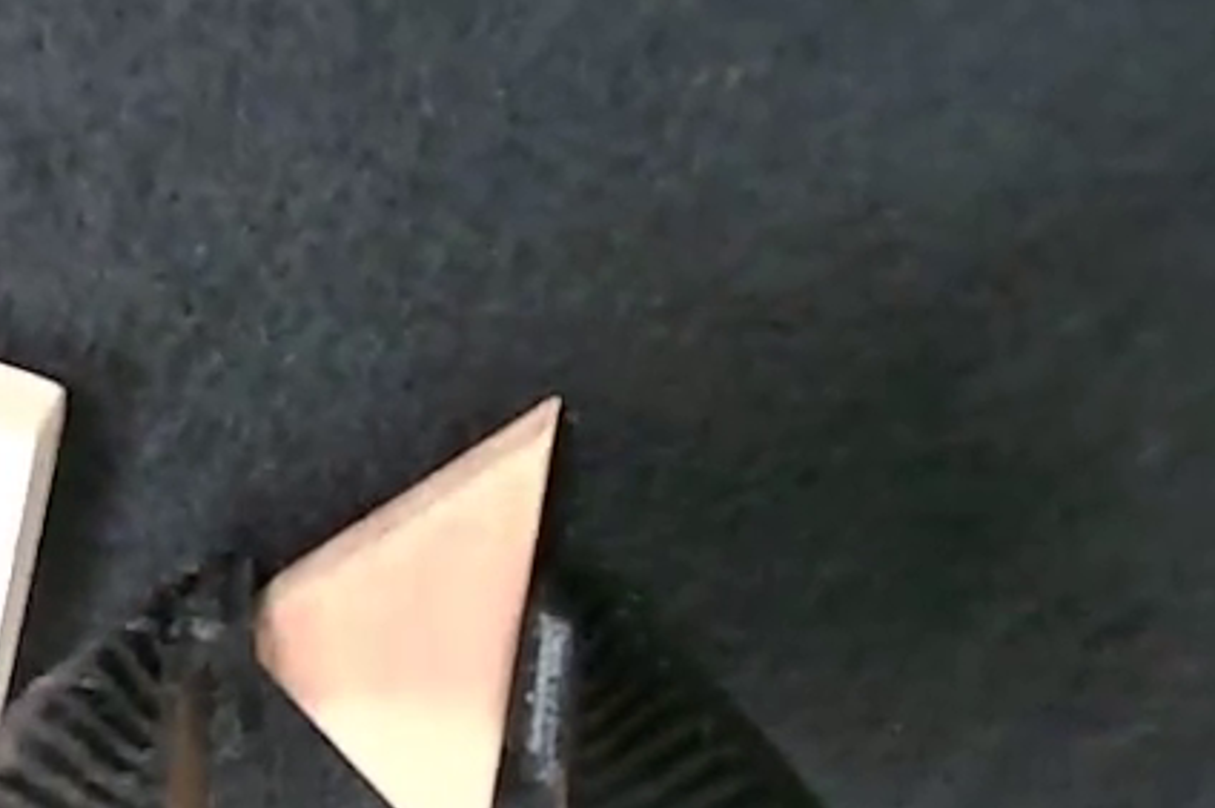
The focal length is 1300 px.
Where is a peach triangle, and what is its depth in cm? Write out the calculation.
Location: (425, 651)
Endpoints: (259, 599), (516, 643)
Apparent size = sqrt((516 - 259)^2 + (643 - 599)^2) = 261 px
Physical size: about 2.4 cm
Distance = focal length * physical size / apparent size = 1300 * 2.4 / 261 = 12.0 cm
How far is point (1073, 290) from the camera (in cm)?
10.9
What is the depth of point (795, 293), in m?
0.11
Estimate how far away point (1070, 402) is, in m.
0.11
